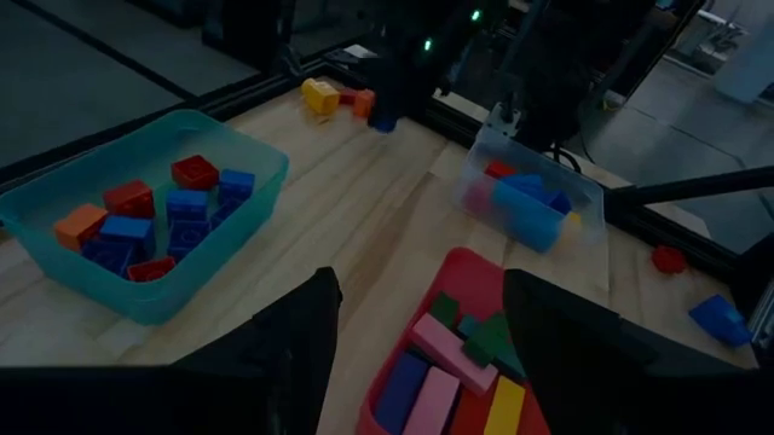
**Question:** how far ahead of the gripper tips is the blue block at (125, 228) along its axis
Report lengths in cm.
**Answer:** 18.5 centimeters forward.

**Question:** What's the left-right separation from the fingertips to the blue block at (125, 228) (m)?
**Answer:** Something like 0.217 meters to the left.

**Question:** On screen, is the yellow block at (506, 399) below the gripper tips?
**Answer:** Yes.

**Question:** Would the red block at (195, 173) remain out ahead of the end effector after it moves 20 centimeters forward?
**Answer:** Yes.

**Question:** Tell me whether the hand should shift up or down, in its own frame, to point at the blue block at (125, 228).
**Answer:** The gripper should go down.

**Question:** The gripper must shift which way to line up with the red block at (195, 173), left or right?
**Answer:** For the red block at (195, 173), it's left.

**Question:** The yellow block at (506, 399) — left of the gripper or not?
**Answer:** No.

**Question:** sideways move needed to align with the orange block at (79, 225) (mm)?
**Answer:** Close to 247 millimeters to the left.

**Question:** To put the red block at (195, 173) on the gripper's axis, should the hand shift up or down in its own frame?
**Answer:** It's down.

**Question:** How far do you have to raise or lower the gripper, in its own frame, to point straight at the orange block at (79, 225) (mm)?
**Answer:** Shift 48 millimeters down.

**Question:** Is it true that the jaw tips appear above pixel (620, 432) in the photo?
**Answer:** Yes.

